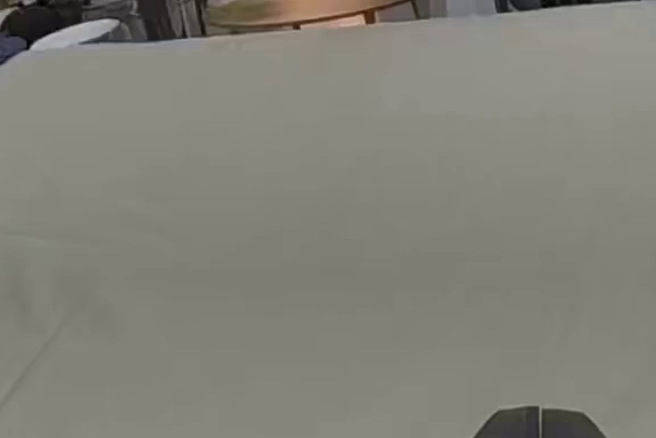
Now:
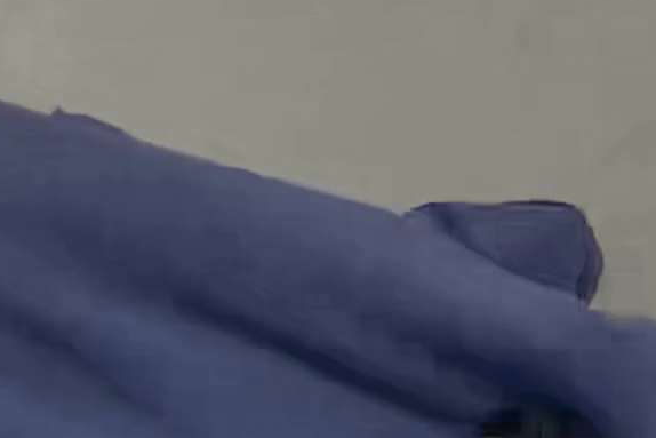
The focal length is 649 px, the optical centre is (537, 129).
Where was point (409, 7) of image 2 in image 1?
out of view
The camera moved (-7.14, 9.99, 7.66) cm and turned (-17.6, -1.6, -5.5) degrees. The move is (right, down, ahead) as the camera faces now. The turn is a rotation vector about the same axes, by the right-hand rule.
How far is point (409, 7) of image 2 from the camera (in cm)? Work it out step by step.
Match in image 1: out of view, so can't triangulate
Depth ≈ 23.5 cm
